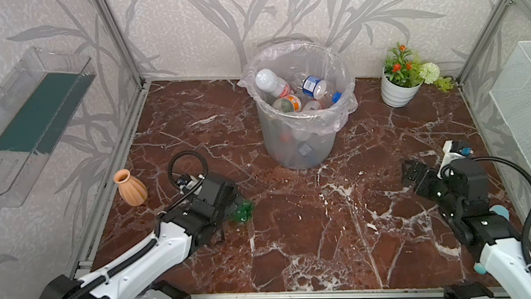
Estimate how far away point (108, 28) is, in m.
1.05
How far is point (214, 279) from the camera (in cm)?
81.4
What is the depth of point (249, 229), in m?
0.89
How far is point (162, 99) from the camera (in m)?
1.17
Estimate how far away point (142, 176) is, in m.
0.99
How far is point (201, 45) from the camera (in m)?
1.16
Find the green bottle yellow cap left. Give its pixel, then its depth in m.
(247, 211), 0.876 m
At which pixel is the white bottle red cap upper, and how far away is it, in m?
(267, 79), 0.872 m
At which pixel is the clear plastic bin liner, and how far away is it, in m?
(285, 60), 0.936 m
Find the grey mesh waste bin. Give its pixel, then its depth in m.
(296, 146), 0.918 m
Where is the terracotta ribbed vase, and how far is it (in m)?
(134, 191), 0.875 m
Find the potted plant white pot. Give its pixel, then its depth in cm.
(393, 96), 109.4 cm
